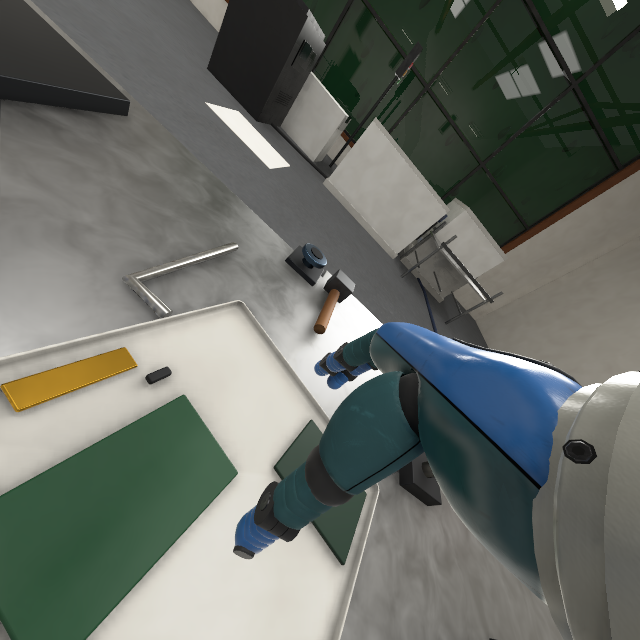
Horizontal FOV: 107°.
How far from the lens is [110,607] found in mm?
150

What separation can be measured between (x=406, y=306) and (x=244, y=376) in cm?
379.1

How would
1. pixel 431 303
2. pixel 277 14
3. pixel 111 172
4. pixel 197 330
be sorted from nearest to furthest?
pixel 197 330, pixel 111 172, pixel 277 14, pixel 431 303

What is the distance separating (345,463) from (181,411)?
0.22 meters

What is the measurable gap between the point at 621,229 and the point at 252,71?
8.56 meters

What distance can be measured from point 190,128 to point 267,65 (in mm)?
2127

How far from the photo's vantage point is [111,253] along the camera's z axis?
301 millimetres

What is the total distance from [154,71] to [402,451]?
3.93 m

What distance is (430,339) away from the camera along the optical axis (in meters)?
0.09

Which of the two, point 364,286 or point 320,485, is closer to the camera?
point 320,485

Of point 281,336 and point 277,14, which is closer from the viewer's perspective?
point 281,336

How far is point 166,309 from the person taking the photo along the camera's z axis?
29.2 cm

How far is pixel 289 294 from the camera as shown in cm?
50.0

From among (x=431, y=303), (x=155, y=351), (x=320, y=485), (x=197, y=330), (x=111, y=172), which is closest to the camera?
(x=320, y=485)

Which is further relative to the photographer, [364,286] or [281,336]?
[364,286]

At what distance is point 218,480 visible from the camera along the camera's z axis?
8.91 inches

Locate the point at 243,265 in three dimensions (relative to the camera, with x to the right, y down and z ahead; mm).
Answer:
(-146, -104, 453)

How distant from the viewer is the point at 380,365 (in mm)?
113

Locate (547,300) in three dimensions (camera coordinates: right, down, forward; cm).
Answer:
(604.3, -51.8, 629.1)

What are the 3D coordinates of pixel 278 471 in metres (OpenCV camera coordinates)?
(-0.047, 0.173, 0.271)

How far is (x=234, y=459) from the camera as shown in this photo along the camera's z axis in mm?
253

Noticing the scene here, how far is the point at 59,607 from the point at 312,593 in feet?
0.65

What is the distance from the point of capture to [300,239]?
8.509ft
